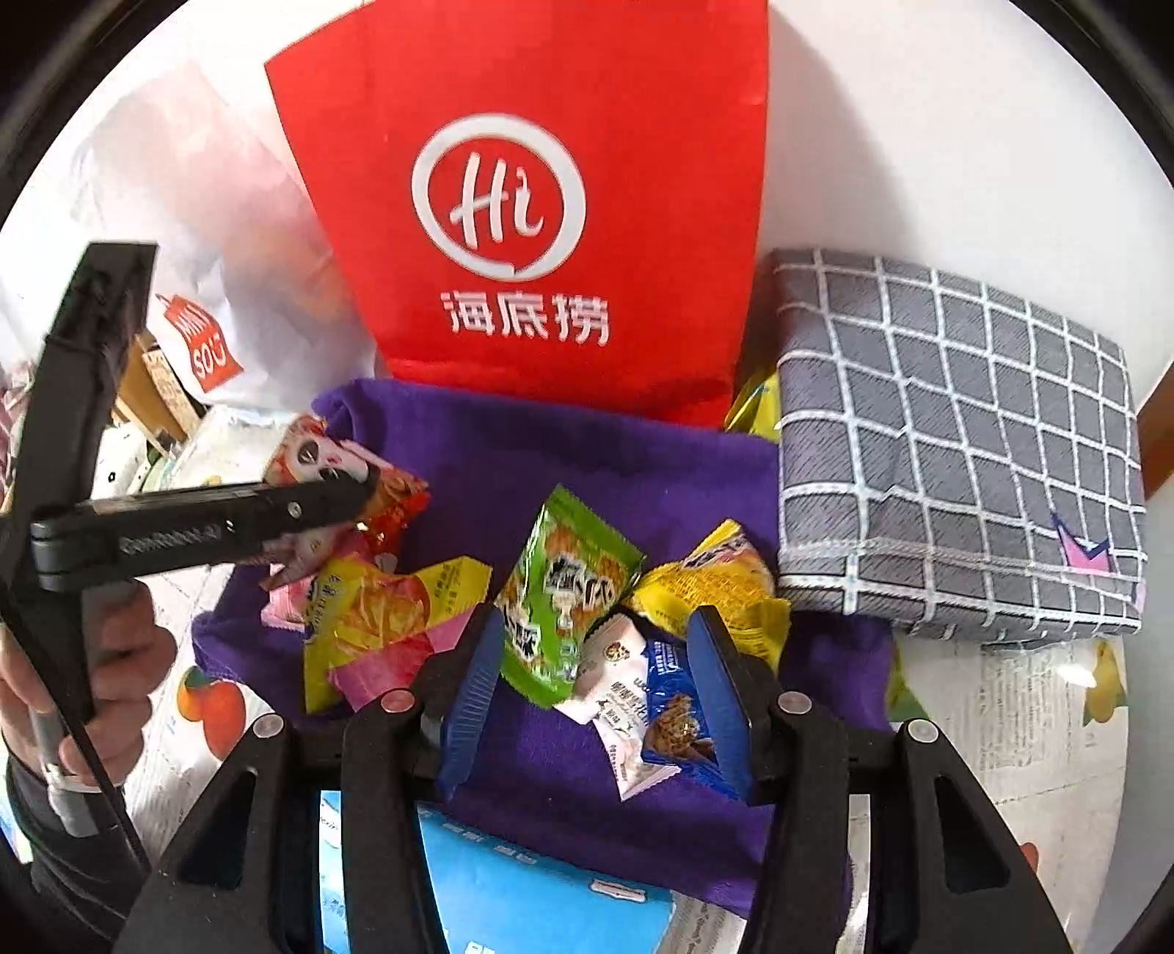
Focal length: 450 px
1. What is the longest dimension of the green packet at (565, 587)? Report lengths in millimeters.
About 80 millimeters.
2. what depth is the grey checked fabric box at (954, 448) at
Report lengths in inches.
About 7.4 inches.
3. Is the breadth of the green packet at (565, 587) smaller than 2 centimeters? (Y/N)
N.
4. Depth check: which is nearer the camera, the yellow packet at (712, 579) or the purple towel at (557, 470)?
The yellow packet.
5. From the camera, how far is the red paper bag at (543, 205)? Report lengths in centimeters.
About 15.9 centimeters.
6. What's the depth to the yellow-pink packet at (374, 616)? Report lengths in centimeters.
About 16.6 centimeters.
